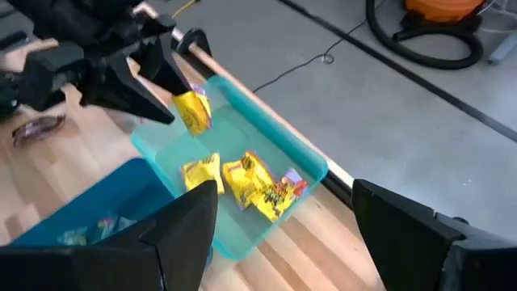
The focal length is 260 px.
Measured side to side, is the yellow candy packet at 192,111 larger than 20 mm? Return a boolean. true
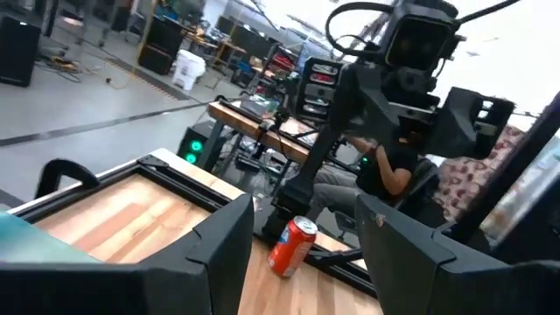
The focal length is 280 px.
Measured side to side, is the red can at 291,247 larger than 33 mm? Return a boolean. true
